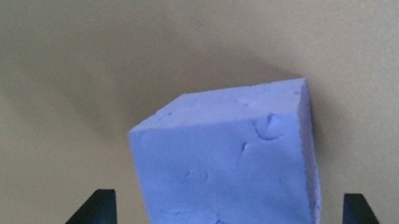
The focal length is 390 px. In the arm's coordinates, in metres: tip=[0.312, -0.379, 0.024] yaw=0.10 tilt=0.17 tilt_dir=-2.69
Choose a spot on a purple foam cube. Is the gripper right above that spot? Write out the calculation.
Purple foam cube: at (227, 185)
Going straight down, the gripper lands at: (230, 213)
Error right in the image ≈ 0.005 m
Error up in the image ≈ 0.025 m
Image right, in the arm's axes = (cos(yaw), sin(yaw)) = (cos(0.10), sin(0.10)) = (0.995, 0.100)
Image up, in the arm's axes = (-sin(yaw), cos(yaw)) = (-0.100, 0.995)
Move = error right × image right + error up × image up = 0.005 × (0.995, 0.100) + 0.025 × (-0.100, 0.995) = (0.002, 0.025) m
New position = tip + move = (0.312, -0.379) + (0.002, 0.025) = (0.314, -0.354) m
Length of the move = √(0.002² + 0.025²) = 0.025 m
Lined up (within 0.02 m)? 0.025 ≥ 0.02, so no
